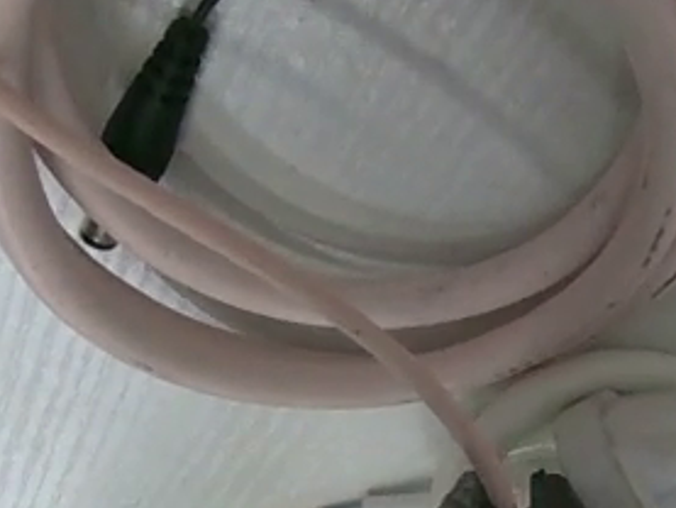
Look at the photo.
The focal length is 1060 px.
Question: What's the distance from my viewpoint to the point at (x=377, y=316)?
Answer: Approximately 15.1 centimeters.

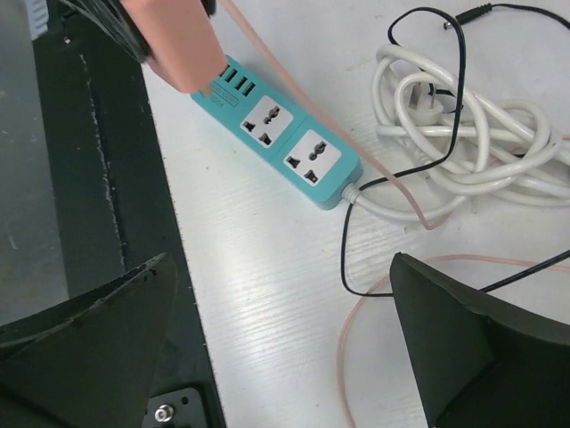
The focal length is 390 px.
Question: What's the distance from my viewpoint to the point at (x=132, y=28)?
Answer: Approximately 15.0 centimeters.

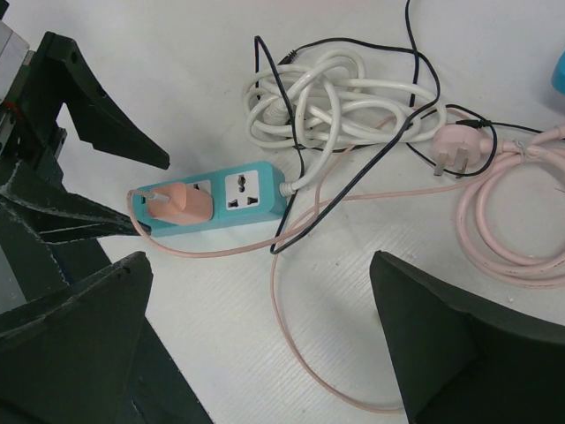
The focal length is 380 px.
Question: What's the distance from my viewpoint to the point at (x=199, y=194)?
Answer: Approximately 33.2 centimeters.

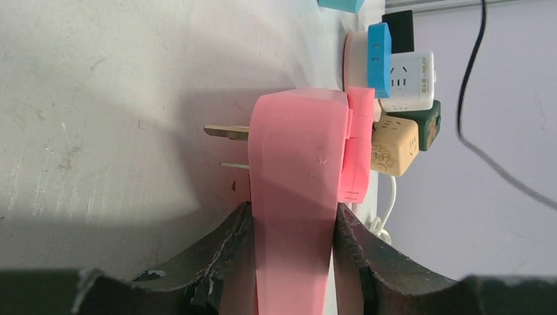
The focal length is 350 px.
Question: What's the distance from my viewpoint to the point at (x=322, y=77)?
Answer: Approximately 20.0 centimeters.

